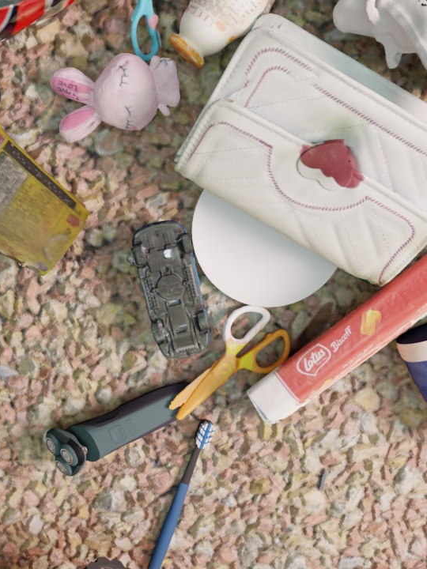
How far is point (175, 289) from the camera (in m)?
0.608
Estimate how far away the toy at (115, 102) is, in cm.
60.1
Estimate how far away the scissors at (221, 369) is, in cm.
64.2
